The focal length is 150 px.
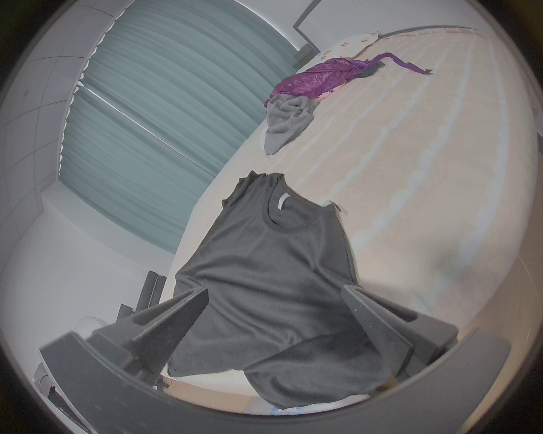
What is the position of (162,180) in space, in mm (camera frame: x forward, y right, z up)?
(1565, -1376, 458)

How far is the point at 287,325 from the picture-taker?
130 millimetres

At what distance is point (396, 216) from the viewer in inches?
4.40

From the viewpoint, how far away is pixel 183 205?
183.3 centimetres

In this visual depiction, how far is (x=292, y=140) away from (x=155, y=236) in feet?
8.514

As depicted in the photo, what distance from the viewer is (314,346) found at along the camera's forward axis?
102 mm

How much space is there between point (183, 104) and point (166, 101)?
0.199m

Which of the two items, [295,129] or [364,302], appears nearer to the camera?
[364,302]

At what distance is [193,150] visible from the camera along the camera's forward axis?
1.454 m

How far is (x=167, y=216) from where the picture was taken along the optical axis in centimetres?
187.0

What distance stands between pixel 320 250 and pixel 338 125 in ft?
0.862

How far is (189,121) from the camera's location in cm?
125.9

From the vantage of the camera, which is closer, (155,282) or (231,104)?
(231,104)

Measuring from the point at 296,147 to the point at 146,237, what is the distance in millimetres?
2732

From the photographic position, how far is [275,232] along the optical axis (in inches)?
8.98

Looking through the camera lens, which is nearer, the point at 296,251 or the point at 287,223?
the point at 296,251

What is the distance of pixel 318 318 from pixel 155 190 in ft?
7.255

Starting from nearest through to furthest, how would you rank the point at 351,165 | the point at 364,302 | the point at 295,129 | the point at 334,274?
the point at 364,302
the point at 334,274
the point at 351,165
the point at 295,129

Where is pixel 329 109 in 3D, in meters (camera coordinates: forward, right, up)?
(0.322, 0.155, 0.288)

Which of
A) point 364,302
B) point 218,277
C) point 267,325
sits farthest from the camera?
point 218,277

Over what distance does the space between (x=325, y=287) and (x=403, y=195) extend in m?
0.119

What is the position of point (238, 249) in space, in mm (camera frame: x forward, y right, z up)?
(284, -65, -65)

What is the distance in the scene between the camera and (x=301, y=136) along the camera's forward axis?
35.3 cm
